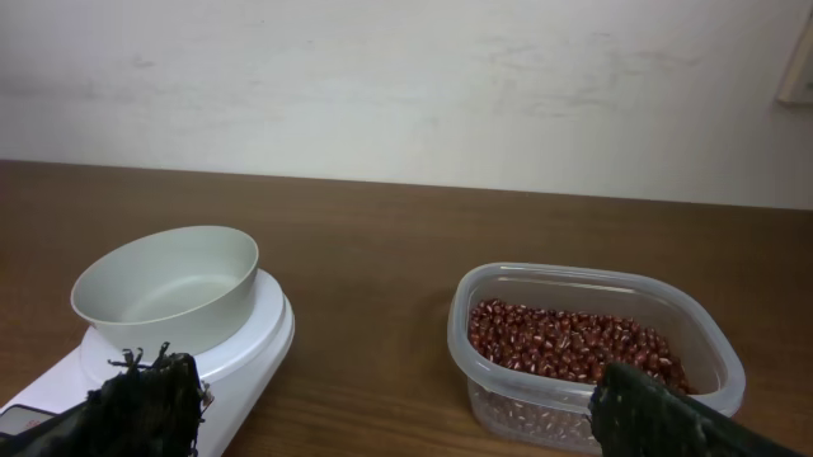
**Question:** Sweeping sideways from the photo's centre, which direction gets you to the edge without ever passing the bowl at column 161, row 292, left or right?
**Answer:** right

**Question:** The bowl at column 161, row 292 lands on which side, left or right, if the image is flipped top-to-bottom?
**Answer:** left

